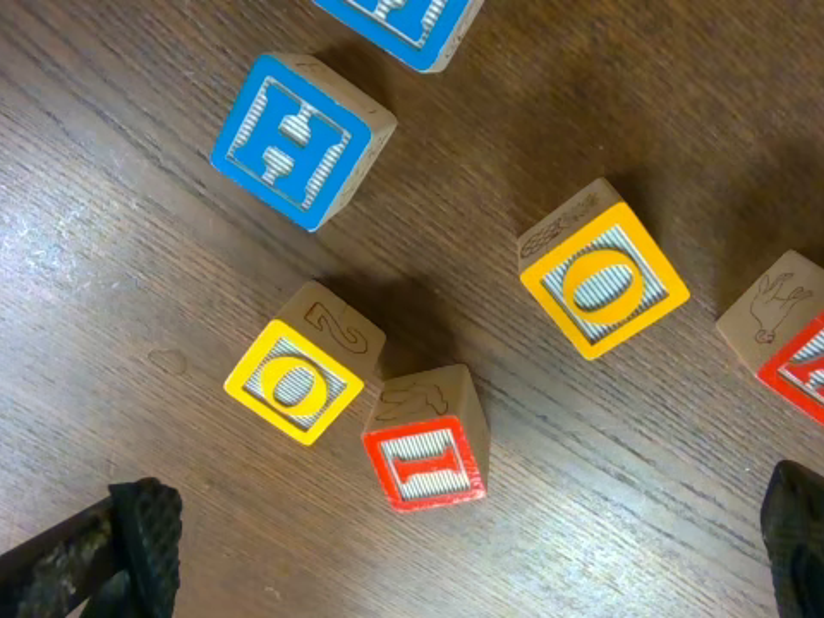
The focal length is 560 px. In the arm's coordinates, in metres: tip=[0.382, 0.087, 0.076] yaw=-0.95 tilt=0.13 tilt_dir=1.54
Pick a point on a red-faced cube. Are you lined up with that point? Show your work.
Red-faced cube: at (428, 436)
Spot straight below the gripper: (479, 320)
Error right in the picture ≈ -0.012 m
Error up in the picture ≈ -0.023 m
Picture right, in the arm's axes = (cos(yaw), sin(yaw)) = (cos(-0.95), sin(-0.95)) = (0.582, -0.813)
Picture up, in the arm's axes = (-sin(yaw), cos(yaw)) = (0.813, 0.582)
Move = error right × picture right + error up × picture up = -0.012 × (0.582, -0.813) + (-0.023) × (0.813, 0.582) = (-0.026, -0.004) m
Target = tip + move = (0.382, 0.087) + (-0.026, -0.004) = (0.356, 0.083) m
Distance to move = √((-0.026)² + (-0.004)²) = 0.026 m
Lined up (within 0.02 m)? 0.026 ≥ 0.02, so no
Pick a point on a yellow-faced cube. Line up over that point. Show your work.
Yellow-faced cube: at (599, 277)
Spot straight below the gripper: (479, 320)
Error right in the picture ≈ 0.029 m
Error up in the picture ≈ 0.026 m
Picture right, in the arm's axes = (cos(yaw), sin(yaw)) = (cos(-0.95), sin(-0.95)) = (0.582, -0.813)
Picture up, in the arm's axes = (-sin(yaw), cos(yaw)) = (0.813, 0.582)
Move = error right × picture right + error up × picture up = 0.029 × (0.582, -0.813) + 0.026 × (0.813, 0.582) = (0.038, -0.008) m
Target = tip + move = (0.382, 0.087) + (0.038, -0.008) = (0.420, 0.079) m
Distance to move = √(0.038² + (-0.008)²) = 0.039 m
Lined up before the move (within 0.02 m)? 0.039 ≥ 0.02, so no
